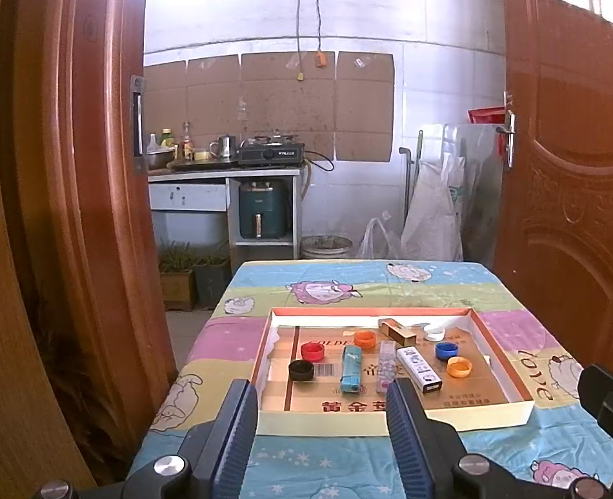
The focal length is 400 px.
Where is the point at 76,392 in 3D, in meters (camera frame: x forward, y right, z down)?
(0.284, -0.201, 0.117)

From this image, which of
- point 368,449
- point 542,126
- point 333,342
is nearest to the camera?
point 368,449

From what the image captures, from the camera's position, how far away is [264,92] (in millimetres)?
2207

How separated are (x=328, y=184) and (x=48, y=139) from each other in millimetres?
2112

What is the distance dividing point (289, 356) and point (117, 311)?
0.23 meters

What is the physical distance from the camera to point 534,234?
996 mm

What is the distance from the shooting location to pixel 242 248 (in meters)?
2.03

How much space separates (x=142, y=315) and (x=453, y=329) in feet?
1.38

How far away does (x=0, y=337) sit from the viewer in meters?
0.19

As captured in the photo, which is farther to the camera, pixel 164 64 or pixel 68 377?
pixel 164 64

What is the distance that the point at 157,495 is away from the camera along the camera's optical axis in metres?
0.06

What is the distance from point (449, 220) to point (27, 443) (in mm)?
1616

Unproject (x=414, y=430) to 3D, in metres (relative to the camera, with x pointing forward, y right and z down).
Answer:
(0.089, 0.027, 0.045)

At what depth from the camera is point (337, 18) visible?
6.775 feet

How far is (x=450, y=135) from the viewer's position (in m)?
2.22

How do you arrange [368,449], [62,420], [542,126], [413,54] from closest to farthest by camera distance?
[62,420]
[368,449]
[542,126]
[413,54]

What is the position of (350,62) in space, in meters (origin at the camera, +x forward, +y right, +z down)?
(2.139, 0.246, -1.104)

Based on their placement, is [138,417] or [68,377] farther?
[138,417]

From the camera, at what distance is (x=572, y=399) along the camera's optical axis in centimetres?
37.4

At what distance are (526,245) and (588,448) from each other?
850 mm

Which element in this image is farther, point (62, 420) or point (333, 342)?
point (333, 342)

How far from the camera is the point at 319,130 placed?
7.388 ft

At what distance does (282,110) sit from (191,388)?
6.737ft
